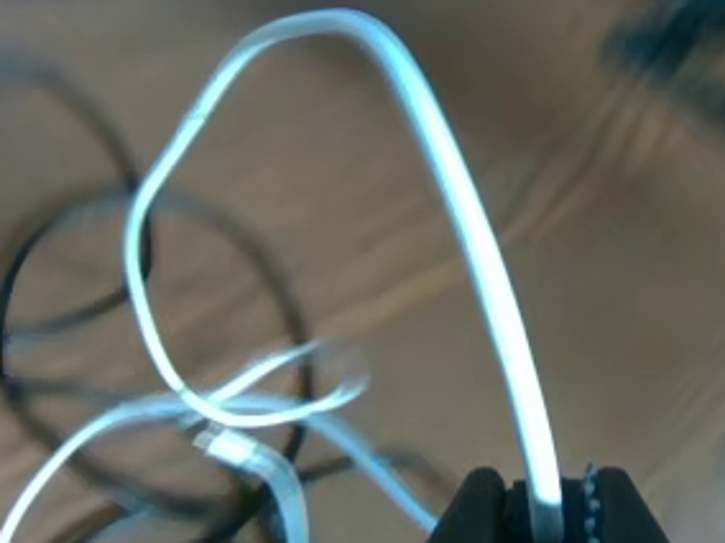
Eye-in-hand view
Between the point at x=26, y=215 and the point at x=384, y=192, the nearer to the camera turns out to be the point at x=26, y=215.
Weighing the point at x=575, y=103 against the point at x=208, y=411 for camera distance, the nearer is the point at x=208, y=411.
In this image, the depth of the point at x=126, y=281 is roughly 41.5 cm.
